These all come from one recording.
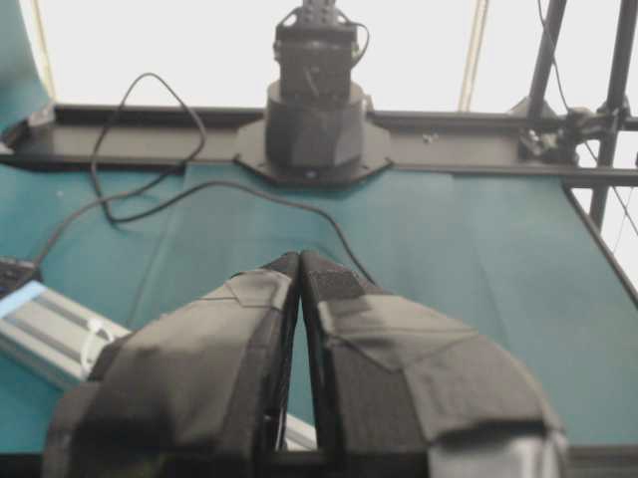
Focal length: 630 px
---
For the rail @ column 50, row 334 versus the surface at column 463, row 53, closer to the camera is the rail @ column 50, row 334.
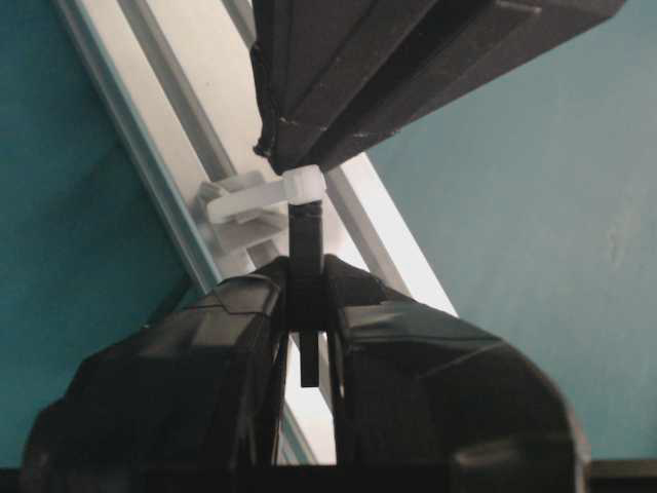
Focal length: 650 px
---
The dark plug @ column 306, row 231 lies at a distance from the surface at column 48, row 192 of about 8.4 cm.
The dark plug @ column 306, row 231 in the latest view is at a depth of 15.1 cm.
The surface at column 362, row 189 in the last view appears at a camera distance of 18.6 cm.
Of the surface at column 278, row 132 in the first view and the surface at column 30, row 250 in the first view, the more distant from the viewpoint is the surface at column 278, row 132 in the first view.
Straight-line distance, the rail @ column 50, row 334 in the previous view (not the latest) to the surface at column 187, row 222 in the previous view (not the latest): 21.7 cm.
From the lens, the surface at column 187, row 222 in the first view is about 68.8 cm away.
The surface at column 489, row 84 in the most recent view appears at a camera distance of 24.9 cm.
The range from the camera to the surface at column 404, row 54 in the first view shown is 144.8 cm.
